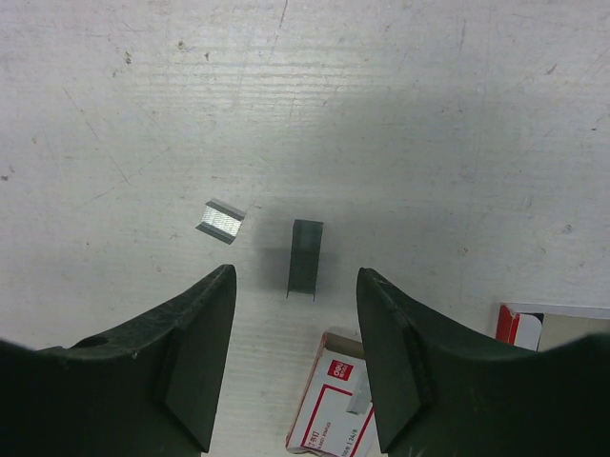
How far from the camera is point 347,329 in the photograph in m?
0.18

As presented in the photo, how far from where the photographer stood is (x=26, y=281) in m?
0.19

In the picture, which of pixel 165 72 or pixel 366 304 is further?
pixel 165 72

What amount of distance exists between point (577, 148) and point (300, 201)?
112 mm

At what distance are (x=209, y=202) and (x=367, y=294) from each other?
84 millimetres

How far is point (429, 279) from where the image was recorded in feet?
0.55

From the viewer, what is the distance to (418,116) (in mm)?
149

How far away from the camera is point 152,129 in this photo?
16.1 cm

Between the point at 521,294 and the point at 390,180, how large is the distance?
79mm

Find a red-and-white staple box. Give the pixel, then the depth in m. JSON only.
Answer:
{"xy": [334, 410], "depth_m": 0.179}

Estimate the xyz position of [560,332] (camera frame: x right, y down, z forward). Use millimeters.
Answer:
(117, 48, 168)

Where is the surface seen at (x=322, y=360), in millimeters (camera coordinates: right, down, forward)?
(9, 61, 172)

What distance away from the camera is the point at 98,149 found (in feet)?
0.54

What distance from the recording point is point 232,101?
155 millimetres

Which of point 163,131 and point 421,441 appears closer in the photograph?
point 421,441

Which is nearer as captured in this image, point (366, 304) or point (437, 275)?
point (366, 304)

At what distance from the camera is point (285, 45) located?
0.15m

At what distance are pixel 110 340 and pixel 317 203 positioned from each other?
0.343ft
